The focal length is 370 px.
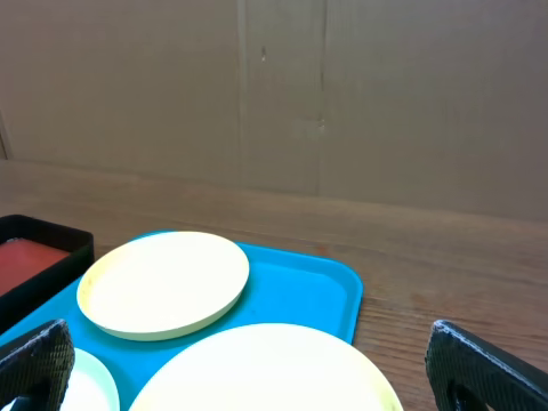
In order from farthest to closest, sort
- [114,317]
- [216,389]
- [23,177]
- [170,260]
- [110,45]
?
[23,177]
[110,45]
[170,260]
[114,317]
[216,389]

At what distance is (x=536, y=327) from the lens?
0.351m

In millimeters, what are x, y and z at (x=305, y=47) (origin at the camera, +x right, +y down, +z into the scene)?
(46, -236, 555)

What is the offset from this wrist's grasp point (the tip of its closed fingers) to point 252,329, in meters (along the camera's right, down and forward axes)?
(-0.011, 0.070, 0.219)

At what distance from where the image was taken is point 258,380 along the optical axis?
294mm

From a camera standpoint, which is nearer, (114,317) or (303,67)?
(114,317)

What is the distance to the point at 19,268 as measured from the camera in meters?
0.438

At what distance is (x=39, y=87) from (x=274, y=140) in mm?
560

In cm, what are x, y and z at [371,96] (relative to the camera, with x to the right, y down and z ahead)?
(14.1, -15.9, 54.9)

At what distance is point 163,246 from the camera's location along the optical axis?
46.3 cm

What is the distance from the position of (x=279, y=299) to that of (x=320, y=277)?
5.8 cm

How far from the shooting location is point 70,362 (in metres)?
0.092

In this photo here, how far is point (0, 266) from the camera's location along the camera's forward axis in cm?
44.4

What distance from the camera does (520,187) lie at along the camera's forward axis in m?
0.526

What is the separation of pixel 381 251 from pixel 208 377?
27.2 cm

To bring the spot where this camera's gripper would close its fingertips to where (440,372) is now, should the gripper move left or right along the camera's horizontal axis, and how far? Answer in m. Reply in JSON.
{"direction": "right", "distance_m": 0.047}

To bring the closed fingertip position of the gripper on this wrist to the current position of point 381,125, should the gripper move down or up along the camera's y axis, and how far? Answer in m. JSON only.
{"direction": "up", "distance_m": 0.153}

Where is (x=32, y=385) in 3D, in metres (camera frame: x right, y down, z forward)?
(-0.052, 0.039, 0.076)

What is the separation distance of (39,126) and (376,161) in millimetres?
751

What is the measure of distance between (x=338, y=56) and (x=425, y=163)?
0.201 m

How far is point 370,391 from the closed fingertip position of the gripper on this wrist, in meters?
0.221

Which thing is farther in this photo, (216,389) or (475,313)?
(475,313)

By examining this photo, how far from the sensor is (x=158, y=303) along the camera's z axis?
38.0cm

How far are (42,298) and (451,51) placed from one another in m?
0.572

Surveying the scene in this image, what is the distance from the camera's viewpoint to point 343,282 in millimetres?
404

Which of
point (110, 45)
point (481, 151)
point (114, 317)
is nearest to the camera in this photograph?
point (114, 317)
